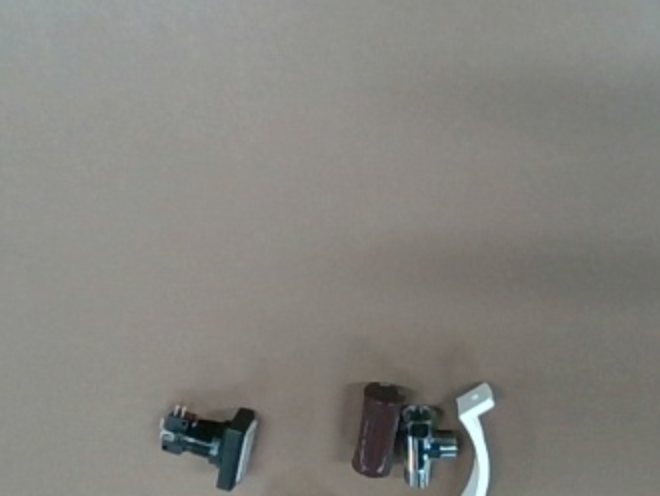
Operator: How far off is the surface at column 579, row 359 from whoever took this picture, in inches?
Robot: Seen from the camera, the surface at column 579, row 359 lies at a depth of 21.2in.
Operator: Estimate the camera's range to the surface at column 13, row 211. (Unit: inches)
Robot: The range from the camera to the surface at column 13, row 211 is 20.0in.
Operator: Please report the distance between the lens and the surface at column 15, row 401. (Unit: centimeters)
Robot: The range from the camera to the surface at column 15, row 401 is 54.8cm.
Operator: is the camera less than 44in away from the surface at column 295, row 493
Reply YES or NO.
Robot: YES
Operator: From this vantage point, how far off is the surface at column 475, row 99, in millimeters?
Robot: Along the camera's viewing axis, the surface at column 475, row 99 is 487mm out.
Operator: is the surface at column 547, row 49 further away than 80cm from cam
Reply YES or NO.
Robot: NO
